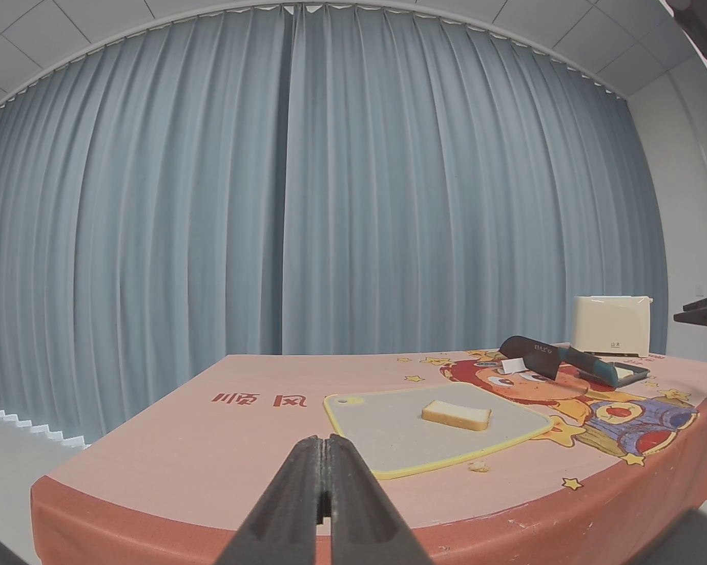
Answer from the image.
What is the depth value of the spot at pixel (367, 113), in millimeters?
1283 mm

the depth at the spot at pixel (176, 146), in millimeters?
1139 mm

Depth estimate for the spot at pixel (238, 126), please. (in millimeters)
1181 mm

